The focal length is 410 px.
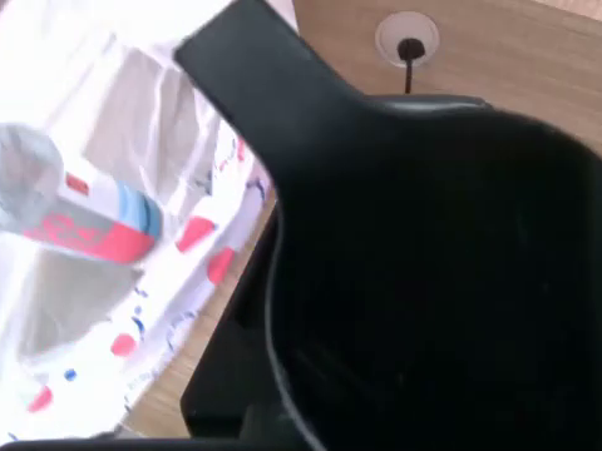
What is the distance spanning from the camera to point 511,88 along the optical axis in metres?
0.34

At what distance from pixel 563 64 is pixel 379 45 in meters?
0.17

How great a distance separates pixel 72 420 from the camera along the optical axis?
279 millimetres

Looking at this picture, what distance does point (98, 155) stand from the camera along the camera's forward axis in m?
0.36

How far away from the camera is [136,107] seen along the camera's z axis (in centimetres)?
36.2

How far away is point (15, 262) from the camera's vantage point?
34.2 cm

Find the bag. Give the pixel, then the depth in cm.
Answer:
(84,313), 33.0 cm

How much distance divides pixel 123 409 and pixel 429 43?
395mm

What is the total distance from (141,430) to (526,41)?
1.486 ft

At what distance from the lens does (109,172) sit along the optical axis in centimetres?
35.7

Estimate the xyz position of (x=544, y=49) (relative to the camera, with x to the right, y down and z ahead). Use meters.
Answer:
(0.221, -0.160, 0.350)

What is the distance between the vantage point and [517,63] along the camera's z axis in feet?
1.15

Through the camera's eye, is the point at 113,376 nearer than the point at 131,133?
Yes

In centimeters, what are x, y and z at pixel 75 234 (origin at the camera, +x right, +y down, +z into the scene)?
(-13.3, 0.6, 25.3)

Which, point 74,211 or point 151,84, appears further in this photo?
point 151,84

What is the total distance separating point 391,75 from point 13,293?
1.178ft

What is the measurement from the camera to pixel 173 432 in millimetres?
303

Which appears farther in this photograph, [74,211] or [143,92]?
[143,92]
